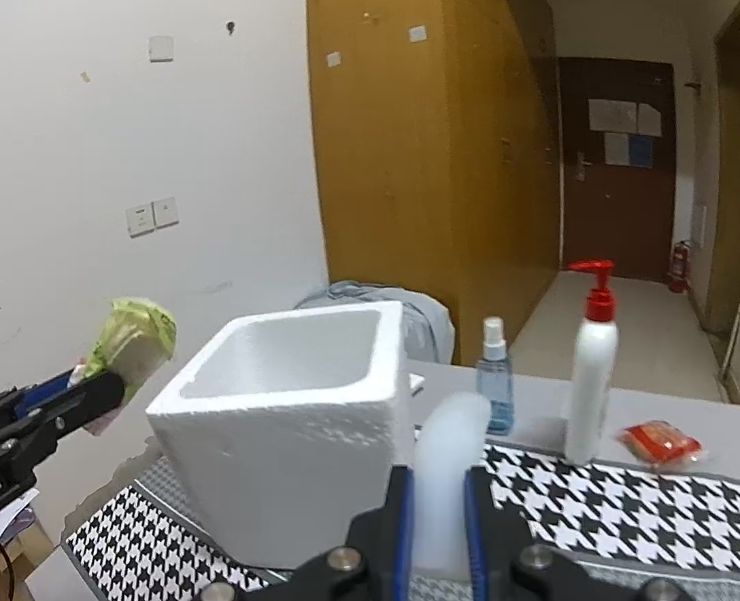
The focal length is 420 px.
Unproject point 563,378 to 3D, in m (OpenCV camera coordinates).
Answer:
(0.958, 0.371, 1.884)

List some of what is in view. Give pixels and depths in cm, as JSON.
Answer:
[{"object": "white foam box", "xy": [294, 425], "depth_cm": 23.8}, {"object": "checkered tablecloth", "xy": [674, 521], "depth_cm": 25.1}, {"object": "green packet", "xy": [135, 344], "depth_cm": 16.8}]

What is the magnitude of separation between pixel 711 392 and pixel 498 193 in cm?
146.9

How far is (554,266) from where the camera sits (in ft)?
11.262

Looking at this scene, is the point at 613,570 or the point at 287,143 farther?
the point at 287,143

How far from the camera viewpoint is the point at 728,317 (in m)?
1.973

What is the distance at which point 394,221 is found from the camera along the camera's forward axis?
5.134 feet

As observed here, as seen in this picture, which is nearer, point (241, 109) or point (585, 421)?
point (585, 421)

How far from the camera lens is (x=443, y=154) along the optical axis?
1.374m

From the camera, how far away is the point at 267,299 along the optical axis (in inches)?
60.16

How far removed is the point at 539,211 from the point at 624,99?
1.558 meters

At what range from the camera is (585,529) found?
27.4 centimetres

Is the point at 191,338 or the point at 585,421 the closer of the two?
the point at 585,421

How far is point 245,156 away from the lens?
53.80 inches

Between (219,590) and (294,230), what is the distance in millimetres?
1621

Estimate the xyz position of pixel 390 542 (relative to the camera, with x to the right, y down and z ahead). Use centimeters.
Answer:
(0.3, 5.1, 7.8)

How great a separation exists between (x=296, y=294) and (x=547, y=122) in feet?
8.037

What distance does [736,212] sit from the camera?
5.907 ft
